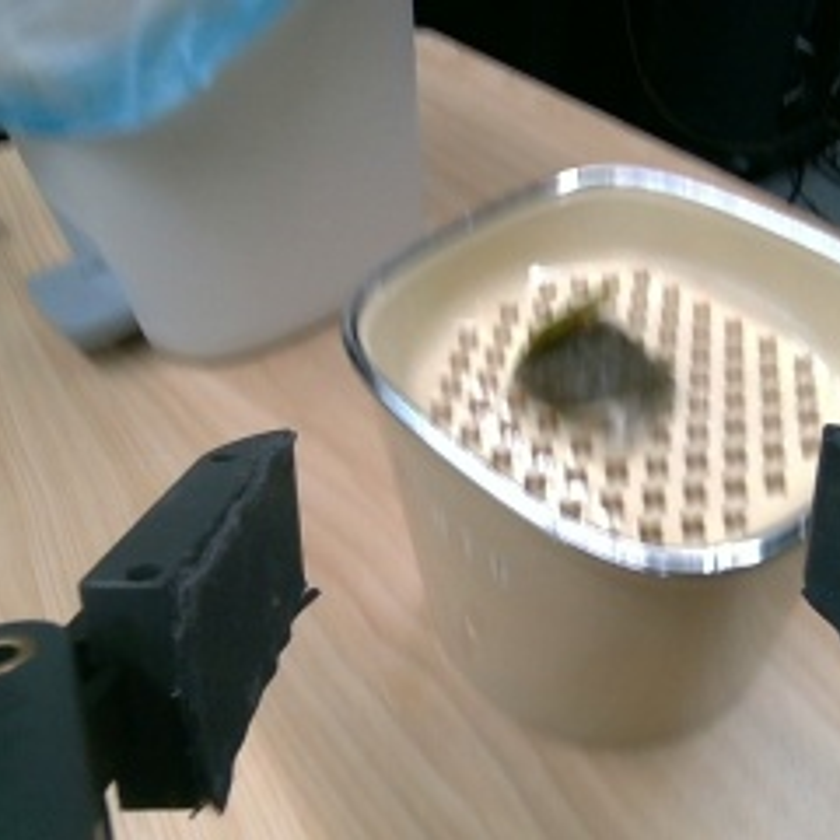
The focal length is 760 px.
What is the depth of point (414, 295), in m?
0.23
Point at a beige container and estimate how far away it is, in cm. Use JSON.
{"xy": [239, 204], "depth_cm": 33.7}
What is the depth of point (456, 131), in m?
0.57
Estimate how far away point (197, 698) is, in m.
0.07
